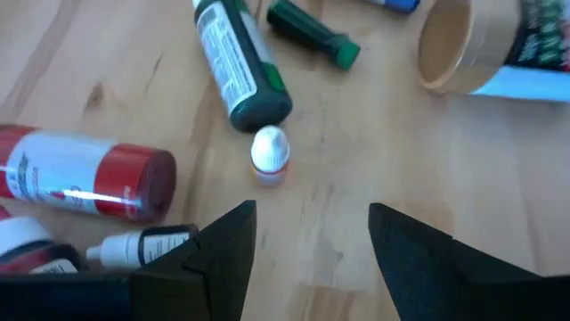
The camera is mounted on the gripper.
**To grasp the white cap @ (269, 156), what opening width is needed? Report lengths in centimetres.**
1.7cm

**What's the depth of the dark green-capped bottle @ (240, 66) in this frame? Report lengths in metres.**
0.143m

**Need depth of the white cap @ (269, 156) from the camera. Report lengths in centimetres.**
12.3cm

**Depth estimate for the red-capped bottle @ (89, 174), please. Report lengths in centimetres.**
11.9cm

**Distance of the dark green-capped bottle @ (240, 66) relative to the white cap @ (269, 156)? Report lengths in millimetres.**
52mm

